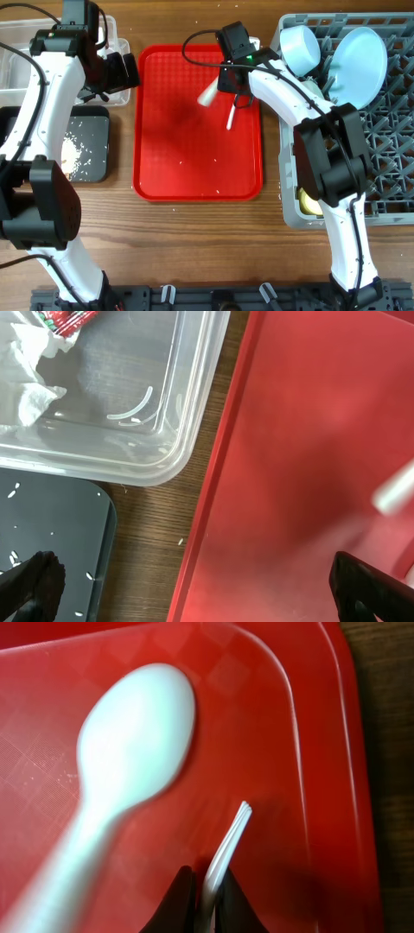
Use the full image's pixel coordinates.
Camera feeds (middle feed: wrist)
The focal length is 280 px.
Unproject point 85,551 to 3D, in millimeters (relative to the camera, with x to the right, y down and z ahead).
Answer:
(-95, 67, 216)

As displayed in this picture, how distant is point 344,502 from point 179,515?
0.479 ft

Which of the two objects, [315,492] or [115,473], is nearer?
[115,473]

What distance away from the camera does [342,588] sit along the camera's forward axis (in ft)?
0.294

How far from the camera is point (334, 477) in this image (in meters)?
0.244

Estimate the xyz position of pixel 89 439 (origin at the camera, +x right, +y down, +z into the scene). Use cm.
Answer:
(-8.5, -2.0, 19.9)

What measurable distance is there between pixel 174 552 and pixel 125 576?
1.78 inches

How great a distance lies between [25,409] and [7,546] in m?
0.106

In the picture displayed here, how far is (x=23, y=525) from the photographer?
202 millimetres

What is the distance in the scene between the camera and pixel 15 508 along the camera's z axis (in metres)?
0.199

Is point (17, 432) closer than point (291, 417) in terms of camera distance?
Yes

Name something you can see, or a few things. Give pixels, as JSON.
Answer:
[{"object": "red snack wrapper", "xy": [68, 320]}]

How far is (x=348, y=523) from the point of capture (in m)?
0.256

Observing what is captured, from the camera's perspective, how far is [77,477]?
19.3cm

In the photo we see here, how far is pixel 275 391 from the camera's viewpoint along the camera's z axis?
0.721ft

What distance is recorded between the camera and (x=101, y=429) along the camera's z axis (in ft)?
0.659

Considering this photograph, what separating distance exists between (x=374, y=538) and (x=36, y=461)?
29.0 cm

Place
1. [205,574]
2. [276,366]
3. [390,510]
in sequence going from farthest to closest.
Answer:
[390,510] → [205,574] → [276,366]
